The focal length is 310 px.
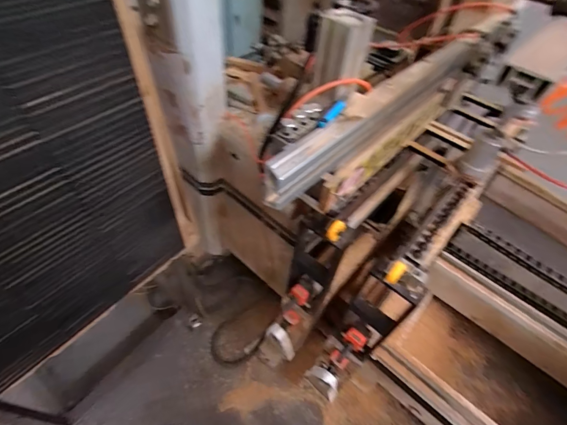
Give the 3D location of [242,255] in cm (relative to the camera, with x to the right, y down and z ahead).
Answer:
(-23.6, 24.7, 180.1)

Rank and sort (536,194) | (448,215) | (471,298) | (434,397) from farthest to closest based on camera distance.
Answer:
1. (536,194)
2. (471,298)
3. (434,397)
4. (448,215)

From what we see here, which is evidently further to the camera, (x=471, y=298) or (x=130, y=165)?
(x=471, y=298)

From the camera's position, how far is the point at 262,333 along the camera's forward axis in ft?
5.043

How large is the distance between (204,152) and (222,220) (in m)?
0.475

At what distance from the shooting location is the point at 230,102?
122.9 cm

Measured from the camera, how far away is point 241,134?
116.1 cm

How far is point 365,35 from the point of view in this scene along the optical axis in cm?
50.6

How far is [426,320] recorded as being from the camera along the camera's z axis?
1696 mm

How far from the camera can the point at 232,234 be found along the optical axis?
170.5 centimetres

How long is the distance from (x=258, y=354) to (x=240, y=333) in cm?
15.0

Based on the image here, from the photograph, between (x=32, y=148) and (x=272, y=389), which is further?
(x=272, y=389)

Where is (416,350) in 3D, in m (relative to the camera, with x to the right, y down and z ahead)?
(0.666, 0.692, 1.558)

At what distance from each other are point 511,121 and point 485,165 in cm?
40.8

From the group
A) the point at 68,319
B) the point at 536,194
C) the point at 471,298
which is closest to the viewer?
the point at 68,319

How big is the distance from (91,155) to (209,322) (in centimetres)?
119.3

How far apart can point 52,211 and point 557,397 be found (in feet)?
7.096

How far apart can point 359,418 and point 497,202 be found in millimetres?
1824

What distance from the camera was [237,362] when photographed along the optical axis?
148.1 cm

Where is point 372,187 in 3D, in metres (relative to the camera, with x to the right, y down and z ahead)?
(0.247, -0.070, 0.859)

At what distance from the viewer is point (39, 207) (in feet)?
1.855

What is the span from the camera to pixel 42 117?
49.1 centimetres
